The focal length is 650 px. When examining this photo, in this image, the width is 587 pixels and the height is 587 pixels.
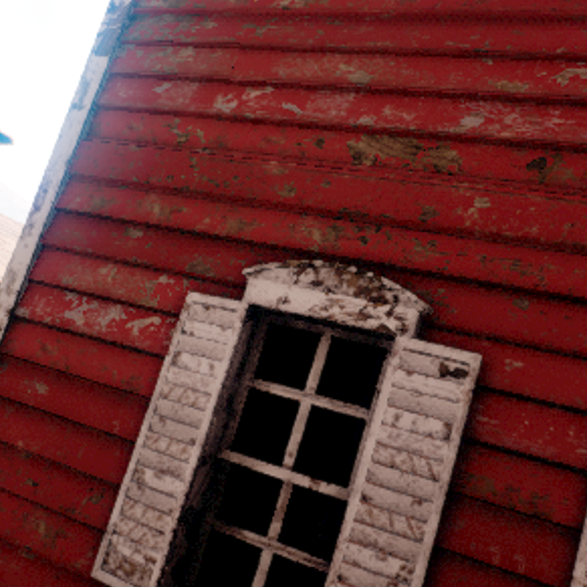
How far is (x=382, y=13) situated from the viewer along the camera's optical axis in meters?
3.29

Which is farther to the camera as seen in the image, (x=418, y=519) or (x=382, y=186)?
(x=382, y=186)

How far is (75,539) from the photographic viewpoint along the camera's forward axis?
126 inches

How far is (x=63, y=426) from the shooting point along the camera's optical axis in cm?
344

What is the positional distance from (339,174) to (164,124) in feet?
3.91

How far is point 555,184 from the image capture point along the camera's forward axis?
2.60 metres

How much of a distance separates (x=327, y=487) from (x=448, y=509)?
1.75 ft

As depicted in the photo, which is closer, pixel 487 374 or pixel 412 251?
pixel 487 374

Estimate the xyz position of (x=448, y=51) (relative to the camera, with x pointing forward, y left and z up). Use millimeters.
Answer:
(3030, -750, 1130)

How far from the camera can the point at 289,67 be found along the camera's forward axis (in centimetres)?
347

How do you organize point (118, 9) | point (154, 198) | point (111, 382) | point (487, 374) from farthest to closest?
point (118, 9) > point (154, 198) > point (111, 382) > point (487, 374)

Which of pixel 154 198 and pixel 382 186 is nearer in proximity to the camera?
pixel 382 186

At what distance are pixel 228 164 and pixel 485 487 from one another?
205 cm

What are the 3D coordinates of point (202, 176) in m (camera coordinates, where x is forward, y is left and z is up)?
(3.50, 0.44, 0.59)

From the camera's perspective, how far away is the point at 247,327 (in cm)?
304

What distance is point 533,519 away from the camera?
224 centimetres

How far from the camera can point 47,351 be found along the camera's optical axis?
11.9 ft

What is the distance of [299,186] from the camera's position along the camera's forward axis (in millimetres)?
3192

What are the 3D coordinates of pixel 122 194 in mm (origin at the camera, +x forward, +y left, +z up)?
(3751, 894, 524)

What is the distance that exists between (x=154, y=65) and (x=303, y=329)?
6.29ft

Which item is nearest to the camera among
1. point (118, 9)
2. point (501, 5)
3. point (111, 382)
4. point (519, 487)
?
point (519, 487)

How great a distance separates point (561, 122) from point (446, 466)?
5.04ft

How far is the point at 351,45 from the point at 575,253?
159 centimetres
